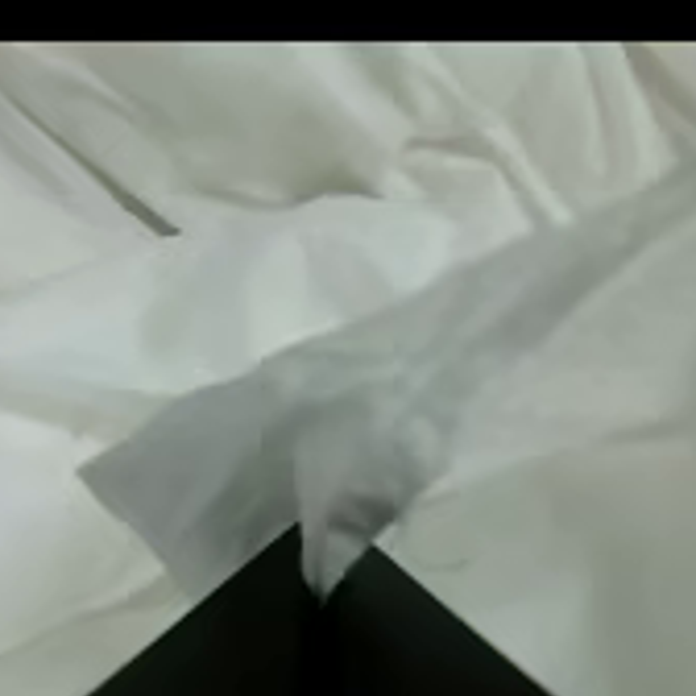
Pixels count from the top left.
How far does the camera sit from point <482, 105>? [centimeters]
35.8 centimeters

How far does the camera sit from point <635, 101>? [centimeters]
37.5 centimeters

How far does the camera sit from point <68, 176>? [centimeters]
33.7 centimeters

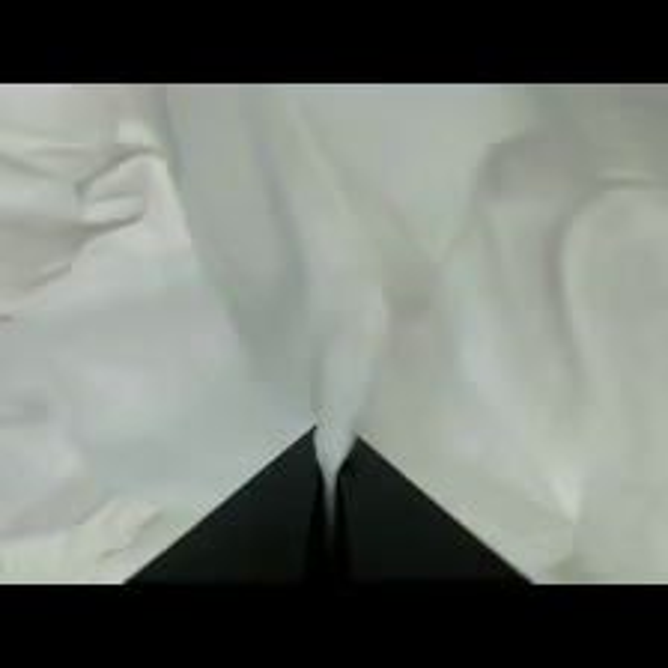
How far does the camera sit from point <571, 117>? [centimeters]
29.2 centimeters

How far does the camera sit from point <568, 132>? [centimeters]
29.4 centimeters

How far does the camera sit from point <37, 162>? [centimeters]
31.0 centimeters

